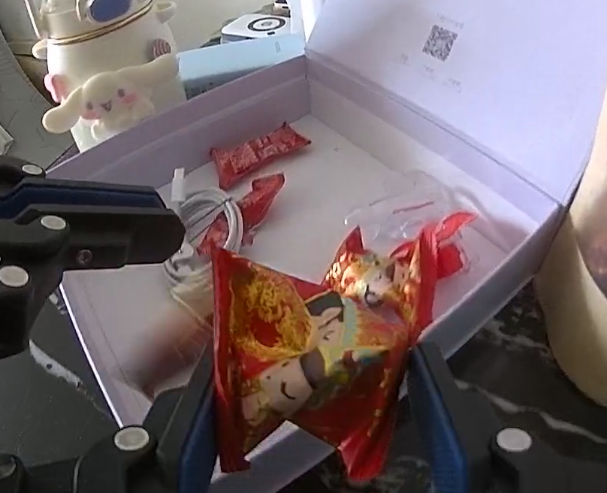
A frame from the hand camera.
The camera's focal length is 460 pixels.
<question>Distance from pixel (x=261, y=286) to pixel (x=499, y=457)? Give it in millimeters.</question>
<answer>64 millimeters</answer>
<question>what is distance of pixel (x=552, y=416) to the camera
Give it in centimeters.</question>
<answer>18.7 centimeters</answer>
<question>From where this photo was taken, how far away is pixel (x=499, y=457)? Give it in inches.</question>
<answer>2.8 inches</answer>
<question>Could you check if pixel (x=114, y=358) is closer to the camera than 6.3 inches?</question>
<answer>no</answer>
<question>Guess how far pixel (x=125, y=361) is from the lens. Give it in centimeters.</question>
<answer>22.4 centimeters</answer>
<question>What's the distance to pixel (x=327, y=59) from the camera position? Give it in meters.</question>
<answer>0.303 meters</answer>
